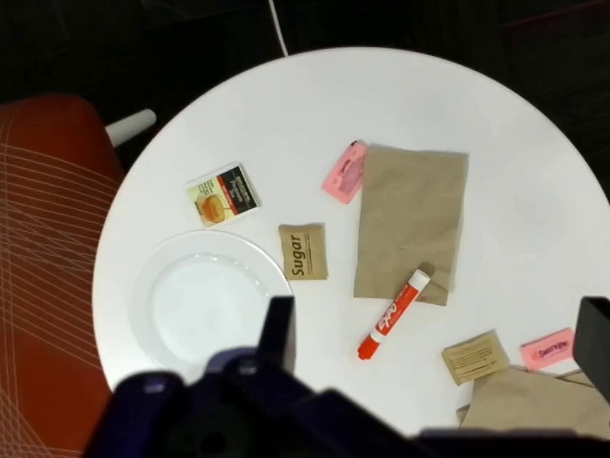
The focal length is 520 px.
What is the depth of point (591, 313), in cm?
15.1
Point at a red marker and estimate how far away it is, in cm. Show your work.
Location: (419, 281)
Opposite edges: (360, 359), (424, 273)
Apparent span = √((424 - 360)² + (359 - 273)²) = 107 px
Actual span ≈ 12.2 cm
Depth = focal length · actual span / apparent span = 520 · 12.2 / 107 = 59.3 cm
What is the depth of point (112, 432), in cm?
9.3
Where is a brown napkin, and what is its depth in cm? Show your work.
Location: (412, 197)
Opposite edges: (404, 283), (417, 151)
Apparent span = √((417 - 404)² + (283 - 151)²) = 133 px
Actual span ≈ 14.3 cm
Depth = focal length · actual span / apparent span = 520 · 14.3 / 133 = 55.9 cm
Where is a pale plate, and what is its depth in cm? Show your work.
Location: (210, 278)
Opposite edges: (159, 364), (244, 239)
Apparent span = √((244 - 159)² + (364 - 239)²) = 151 px
Actual span ≈ 17.7 cm
Depth = focal length · actual span / apparent span = 520 · 17.7 / 151 = 61.0 cm
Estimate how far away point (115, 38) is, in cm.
119.5
